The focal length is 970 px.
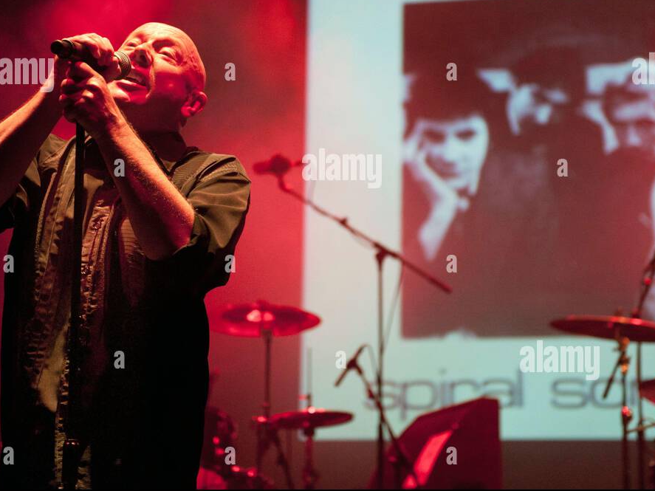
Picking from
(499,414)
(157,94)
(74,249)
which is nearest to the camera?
(74,249)

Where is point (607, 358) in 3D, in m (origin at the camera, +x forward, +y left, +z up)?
(4.34, -1.26, -0.51)

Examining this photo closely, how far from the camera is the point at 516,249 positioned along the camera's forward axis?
4.37 metres

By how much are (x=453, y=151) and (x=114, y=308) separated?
9.57ft

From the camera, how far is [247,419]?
4771mm

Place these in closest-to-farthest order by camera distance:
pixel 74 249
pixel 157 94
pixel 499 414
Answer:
pixel 74 249 → pixel 157 94 → pixel 499 414

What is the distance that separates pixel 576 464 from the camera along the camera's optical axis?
435 centimetres

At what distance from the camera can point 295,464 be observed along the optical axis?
15.4 feet

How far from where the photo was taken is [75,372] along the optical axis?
1.66 meters

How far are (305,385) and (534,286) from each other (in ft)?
3.83

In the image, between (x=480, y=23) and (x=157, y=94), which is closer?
(x=157, y=94)

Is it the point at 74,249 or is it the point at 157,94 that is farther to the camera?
the point at 157,94

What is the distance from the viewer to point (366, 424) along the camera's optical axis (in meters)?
4.33

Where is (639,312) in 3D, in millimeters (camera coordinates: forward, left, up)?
(4048, -1311, -282)

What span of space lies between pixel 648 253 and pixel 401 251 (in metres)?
1.11

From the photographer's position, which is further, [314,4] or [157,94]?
[314,4]

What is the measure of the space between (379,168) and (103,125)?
284 centimetres

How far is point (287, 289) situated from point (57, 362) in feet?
9.51

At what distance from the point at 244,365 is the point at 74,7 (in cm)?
192

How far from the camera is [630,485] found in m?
4.20

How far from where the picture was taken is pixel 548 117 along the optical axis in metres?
4.41

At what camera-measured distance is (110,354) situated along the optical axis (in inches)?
66.7

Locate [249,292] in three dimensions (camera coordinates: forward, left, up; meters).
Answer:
(4.60, 0.37, -0.22)
